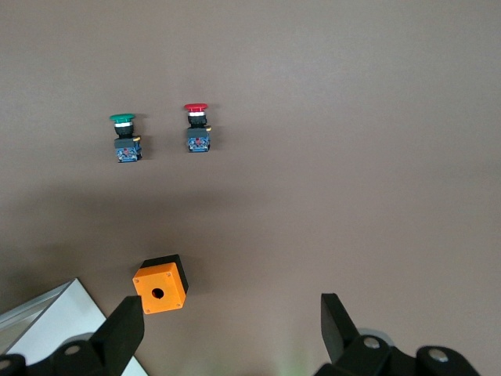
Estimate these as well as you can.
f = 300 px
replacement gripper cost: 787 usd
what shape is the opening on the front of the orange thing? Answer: round
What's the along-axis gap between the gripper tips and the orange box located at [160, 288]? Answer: approx. 35.9 centimeters
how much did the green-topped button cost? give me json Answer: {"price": null, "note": "can't tell from the photo"}
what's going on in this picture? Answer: a robot gripper's dark fingers are hovering over a plain grey-brown surface with a few small objects on it, including push-button switches and a block-like box.
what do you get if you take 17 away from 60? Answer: 60 minus 17 is 43.
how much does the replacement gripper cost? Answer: 787 usd
